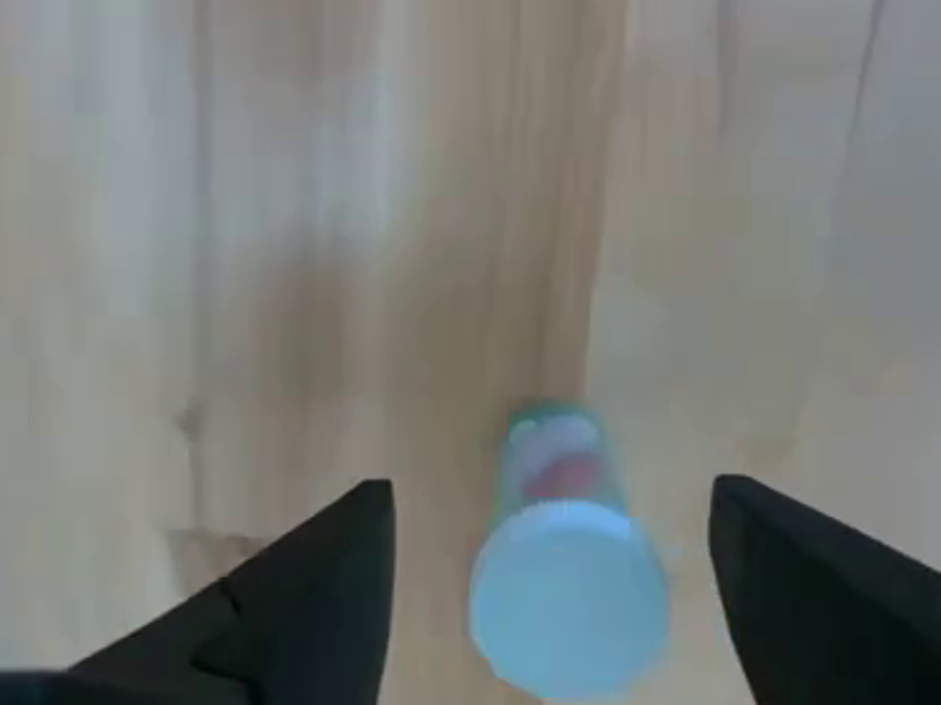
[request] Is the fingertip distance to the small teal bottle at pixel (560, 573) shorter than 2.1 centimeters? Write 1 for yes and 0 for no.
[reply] 1
